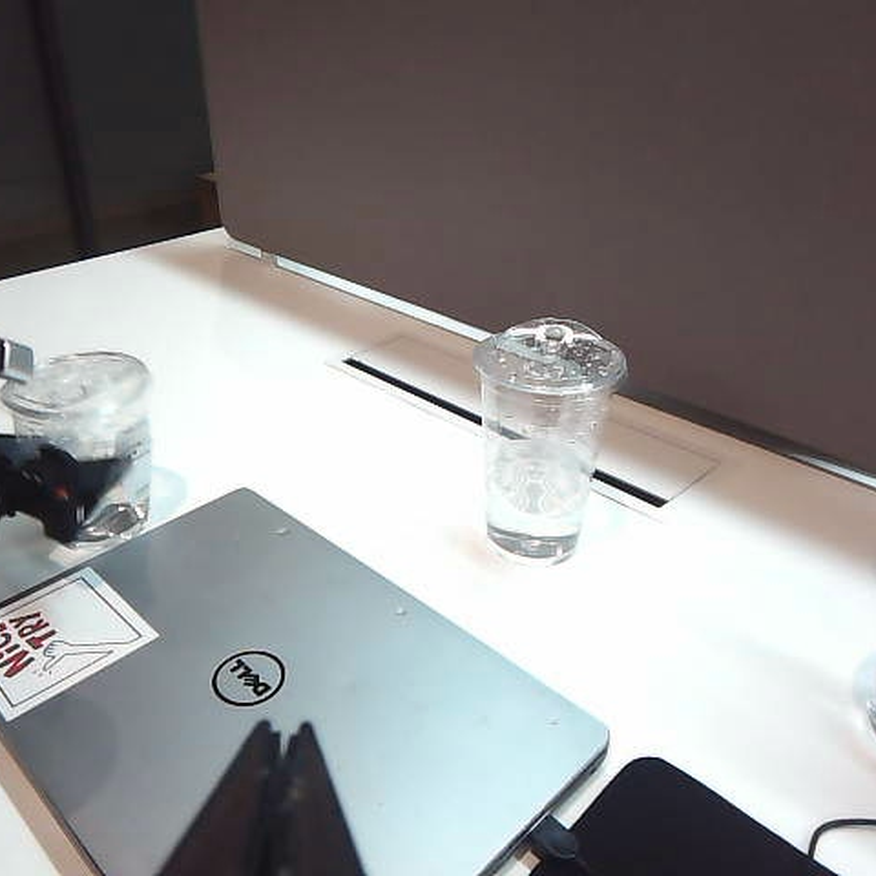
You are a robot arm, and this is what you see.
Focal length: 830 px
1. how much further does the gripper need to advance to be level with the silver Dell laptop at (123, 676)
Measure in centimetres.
26.3 cm
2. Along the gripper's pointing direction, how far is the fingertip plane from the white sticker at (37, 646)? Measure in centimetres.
28.6 cm
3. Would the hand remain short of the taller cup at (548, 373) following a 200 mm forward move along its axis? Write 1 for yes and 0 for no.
1
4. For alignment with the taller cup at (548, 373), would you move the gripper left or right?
right
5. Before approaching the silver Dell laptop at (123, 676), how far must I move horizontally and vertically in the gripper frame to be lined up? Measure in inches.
left: 5.2 in, then down: 10.9 in
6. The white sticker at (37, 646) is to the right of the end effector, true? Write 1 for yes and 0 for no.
0
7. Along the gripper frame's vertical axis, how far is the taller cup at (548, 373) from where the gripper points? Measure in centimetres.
down: 15.1 cm
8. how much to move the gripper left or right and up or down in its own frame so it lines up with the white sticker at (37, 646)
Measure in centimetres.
left: 19.0 cm, then down: 28.0 cm
